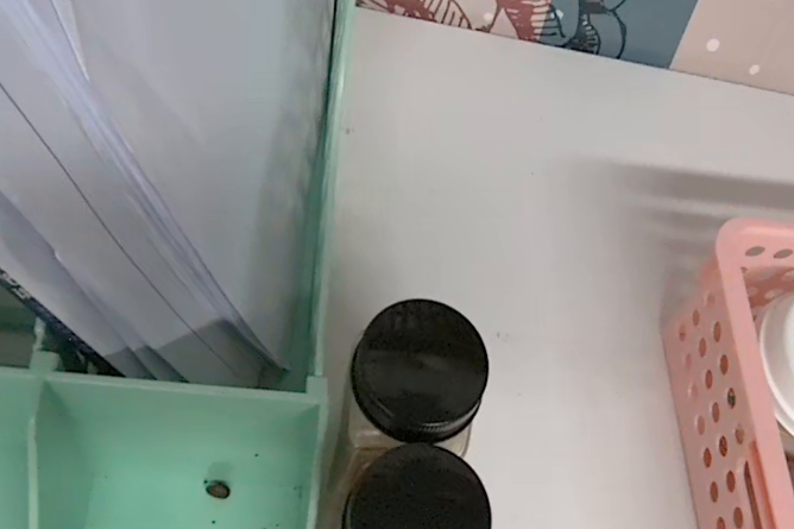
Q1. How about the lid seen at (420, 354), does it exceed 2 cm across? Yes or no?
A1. Yes

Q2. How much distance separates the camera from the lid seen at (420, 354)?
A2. 25.2 cm

